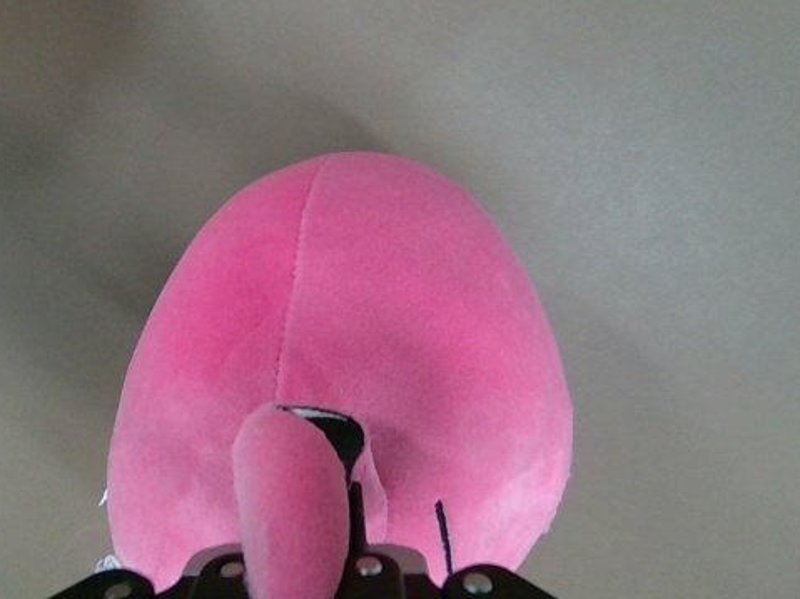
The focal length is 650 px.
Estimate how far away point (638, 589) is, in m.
0.395
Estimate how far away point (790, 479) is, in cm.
36.5
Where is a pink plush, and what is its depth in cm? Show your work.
Position in the image: (351, 287)
Endpoints: (167, 282), (527, 550)
Size in pixels = sqrt((527 - 167)**2 + (550 - 282)**2) = 449 px
True size ~ 13.3 cm
Distance = focal length * true size / size in pixels = 650 * 13.3 / 449 = 19.3 cm
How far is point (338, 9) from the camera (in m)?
0.357
